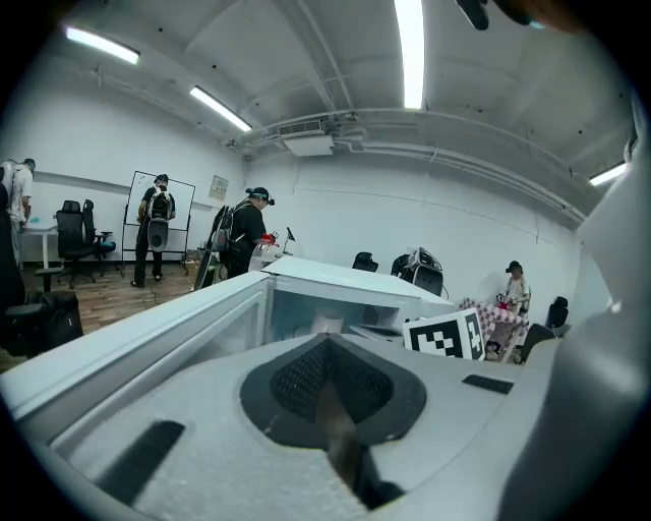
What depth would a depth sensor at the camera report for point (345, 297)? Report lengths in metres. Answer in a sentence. Point (345, 297) has a depth from the camera of 0.30 metres.
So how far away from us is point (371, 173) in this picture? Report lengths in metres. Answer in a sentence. The distance from the camera to point (371, 173) comes out to 2.54 metres.
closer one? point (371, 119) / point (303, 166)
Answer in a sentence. In the depth comparison of point (371, 119) and point (303, 166), the closer one is point (371, 119).
